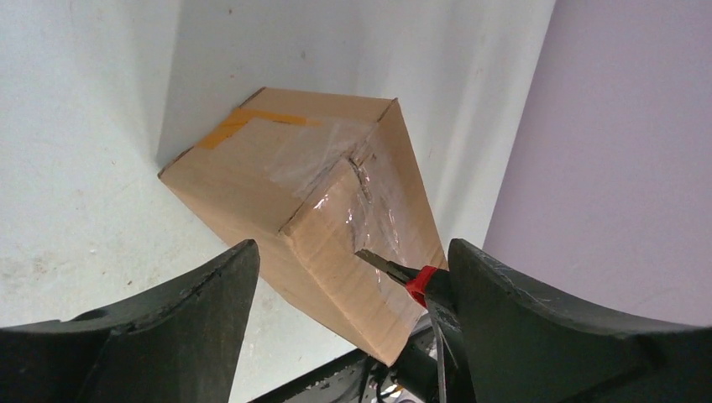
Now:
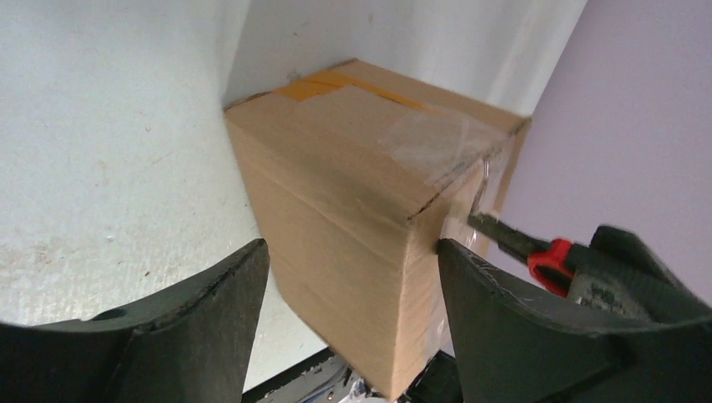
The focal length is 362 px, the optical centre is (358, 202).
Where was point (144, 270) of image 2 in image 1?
[127, 280]
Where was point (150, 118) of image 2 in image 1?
[115, 154]
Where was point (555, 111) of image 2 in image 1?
[544, 113]
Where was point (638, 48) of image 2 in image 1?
[613, 42]
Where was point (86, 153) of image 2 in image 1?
[66, 183]
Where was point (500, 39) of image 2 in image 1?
[455, 54]
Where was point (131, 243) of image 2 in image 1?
[112, 255]
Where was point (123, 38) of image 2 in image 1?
[85, 96]
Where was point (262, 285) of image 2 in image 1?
on the gripper
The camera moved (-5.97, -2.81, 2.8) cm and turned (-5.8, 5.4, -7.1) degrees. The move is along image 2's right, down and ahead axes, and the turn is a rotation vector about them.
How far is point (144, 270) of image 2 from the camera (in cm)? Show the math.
In image 1: (127, 280)
Lens distortion: small
Without the rotation = (127, 280) rotated by (5.8, -5.4, 7.1) degrees = (73, 214)
Disparity in x = 73 − 144 = -71 px
Pixels from centre = 73 − 358 = -285 px
Depth = (focal length × move right − pixels from centre × move ahead) ÷ disparity = (362 × (-5.97) − (-285) × 2.8) ÷ (-71) = (-2161.14 − (-798)) ÷ (-71) = -1363.14 ÷ (-71) = 19.2 cm
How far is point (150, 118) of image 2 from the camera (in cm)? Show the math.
In image 1: (115, 154)
Lens distortion: small
Without the rotation = (115, 154) rotated by (5.8, -5.4, 7.1) degrees = (66, 76)
Disparity in x = 66 − 150 = -84 px
Pixels from centre = 66 − 358 = -292 px
Depth = (focal length × move right − pixels from centre × move ahead) ÷ disparity = (362 × (-5.97) − (-292) × 2.8) ÷ (-84) = (-2161.14 − (-817.6)) ÷ (-84) = -1343.54 ÷ (-84) = 16.0 cm
